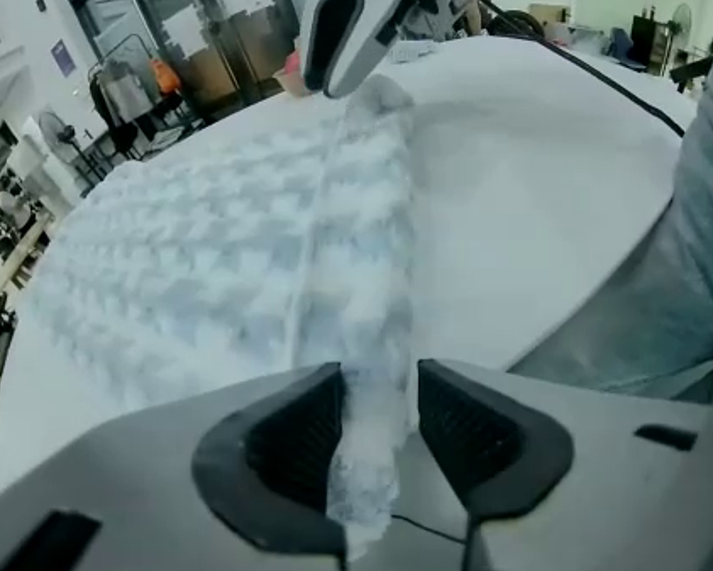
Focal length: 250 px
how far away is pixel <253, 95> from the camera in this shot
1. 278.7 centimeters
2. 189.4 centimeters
1. 278.7 centimeters
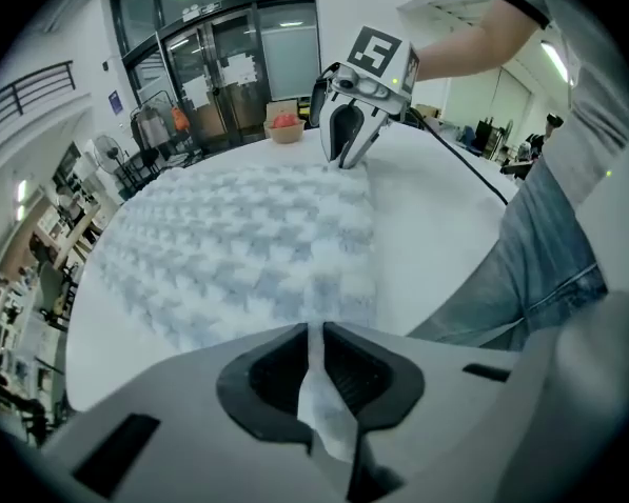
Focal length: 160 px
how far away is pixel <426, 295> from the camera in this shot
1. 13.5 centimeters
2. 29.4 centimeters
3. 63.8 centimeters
1. 13.5 centimeters
